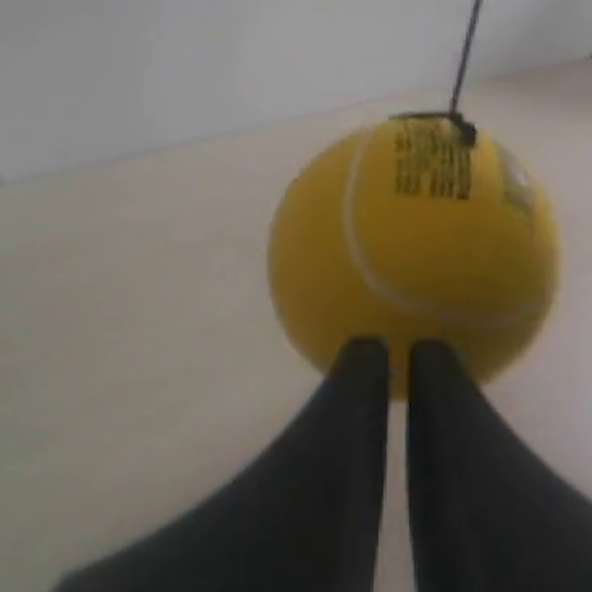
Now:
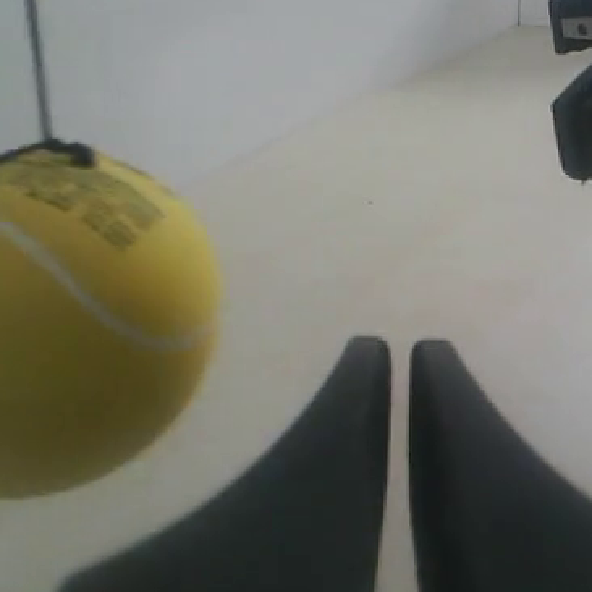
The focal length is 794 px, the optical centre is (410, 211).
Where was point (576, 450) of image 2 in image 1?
[576, 453]
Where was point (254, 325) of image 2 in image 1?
hidden
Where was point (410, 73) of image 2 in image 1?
[481, 78]
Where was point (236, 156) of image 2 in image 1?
[307, 115]
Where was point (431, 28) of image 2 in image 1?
[511, 40]
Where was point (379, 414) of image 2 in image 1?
on the gripper
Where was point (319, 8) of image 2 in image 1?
out of view
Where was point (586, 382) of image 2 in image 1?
out of view
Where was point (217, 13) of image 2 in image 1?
out of view
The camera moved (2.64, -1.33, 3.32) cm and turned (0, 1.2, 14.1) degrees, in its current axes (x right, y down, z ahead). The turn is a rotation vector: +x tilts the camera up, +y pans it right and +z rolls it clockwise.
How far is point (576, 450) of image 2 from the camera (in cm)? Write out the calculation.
In image 1: (576, 453)
Lens distortion: small
Corrected for the turn = (576, 453) rotated by (0, -1.2, -14.1) degrees = (612, 406)
Shift in y = 406 - 450 = -44 px
Pixels from centre = 406 - 211 = 195 px
Depth = (focal length * move down - pixels from centre * move ahead) / shift = (794 * (-1.33) - 195 * 3.32) / (-44) = (-1056.02 - 647.4) / (-44) = -1703.42 / (-44) = 38.7 cm
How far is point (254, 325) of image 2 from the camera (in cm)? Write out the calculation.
In image 1: hidden, so can't triangulate
Depth ~ 51.3 cm
